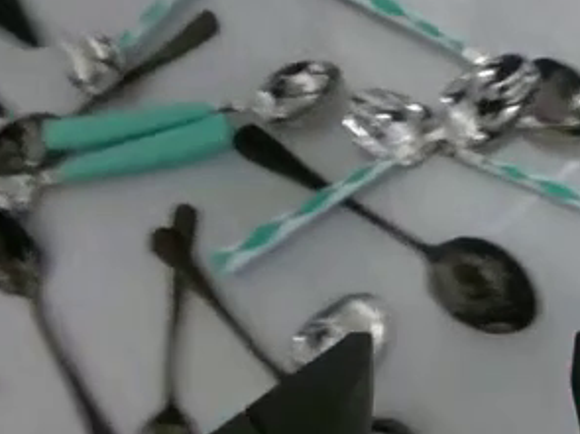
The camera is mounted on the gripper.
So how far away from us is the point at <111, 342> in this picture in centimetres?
40.3 centimetres.
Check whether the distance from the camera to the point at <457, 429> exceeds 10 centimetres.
Yes.
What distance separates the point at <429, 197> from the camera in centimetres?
33.8 centimetres.
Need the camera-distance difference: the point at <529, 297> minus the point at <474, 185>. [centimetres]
-4.4 centimetres.
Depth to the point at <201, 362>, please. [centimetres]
37.7 centimetres.
